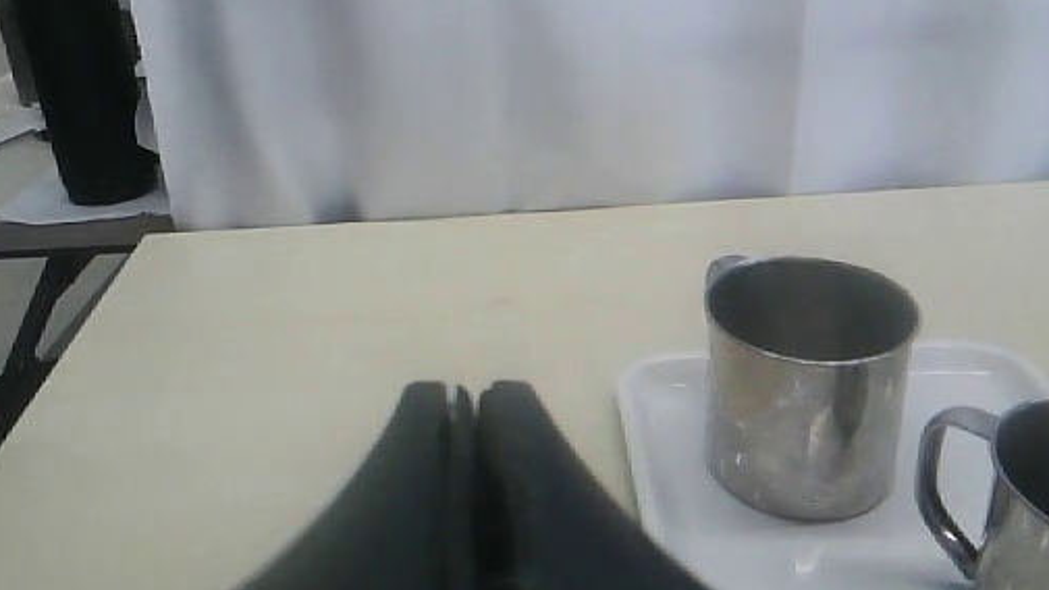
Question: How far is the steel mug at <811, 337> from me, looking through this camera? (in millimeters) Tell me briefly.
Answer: In camera coordinates, the steel mug at <811, 337> has a depth of 468 millimeters.

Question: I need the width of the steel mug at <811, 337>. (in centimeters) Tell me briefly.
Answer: A gripper closing on the steel mug at <811, 337> needs an opening of about 7.7 centimeters.

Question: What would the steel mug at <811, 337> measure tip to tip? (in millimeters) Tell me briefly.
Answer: The longest side of the steel mug at <811, 337> is approximately 113 millimeters.

